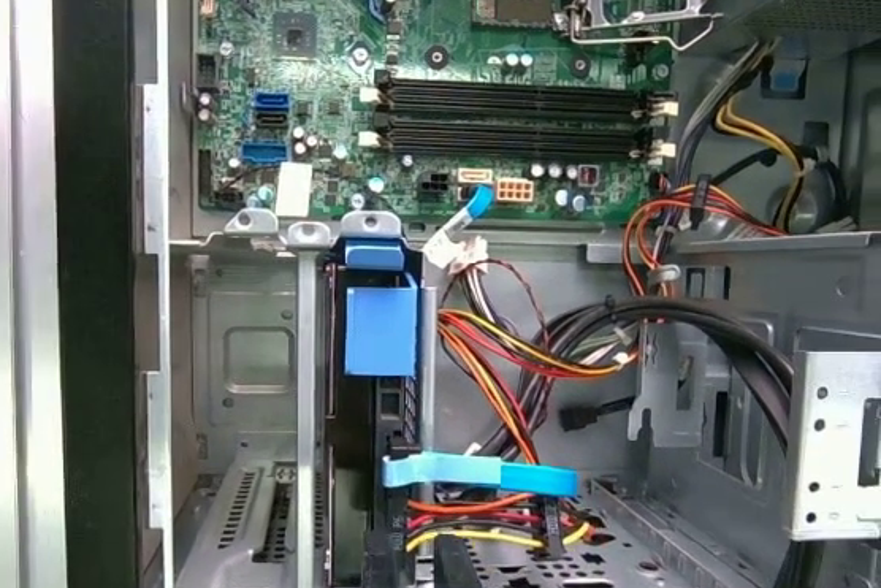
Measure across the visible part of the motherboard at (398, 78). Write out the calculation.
Actual span: about 24.2 cm
Endpoints: (197, 78), (669, 78)
Apparent span = 669 - 197 = 472 px
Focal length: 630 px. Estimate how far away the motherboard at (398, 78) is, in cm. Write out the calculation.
Distance from the camera = focal length * actual span / apparent span = 630 * 24.2 / 472 = 32.3 cm
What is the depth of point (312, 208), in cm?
31.8
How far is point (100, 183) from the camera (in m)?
0.159
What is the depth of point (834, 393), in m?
0.193
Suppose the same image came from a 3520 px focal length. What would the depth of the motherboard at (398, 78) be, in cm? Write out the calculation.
Distance from the camera = focal length * actual span / apparent span = 3520 * 24.2 / 472 = 180.5 cm
